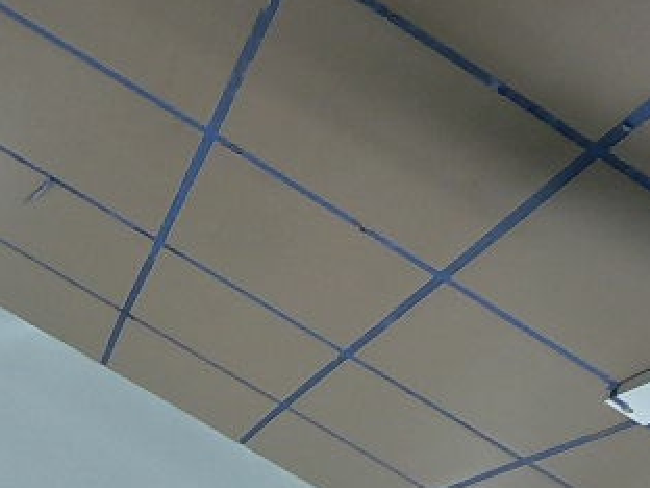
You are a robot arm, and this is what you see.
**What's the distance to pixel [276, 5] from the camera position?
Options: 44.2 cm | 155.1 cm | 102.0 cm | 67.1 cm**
67.1 cm

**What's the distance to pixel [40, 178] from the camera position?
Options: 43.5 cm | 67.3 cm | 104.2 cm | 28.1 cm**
104.2 cm

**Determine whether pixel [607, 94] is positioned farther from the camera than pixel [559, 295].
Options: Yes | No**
No

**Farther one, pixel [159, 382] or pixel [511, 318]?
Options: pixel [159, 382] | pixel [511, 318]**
pixel [159, 382]

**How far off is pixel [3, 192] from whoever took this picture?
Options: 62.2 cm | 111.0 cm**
111.0 cm

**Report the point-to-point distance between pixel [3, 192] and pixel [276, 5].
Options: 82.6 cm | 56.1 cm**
56.1 cm

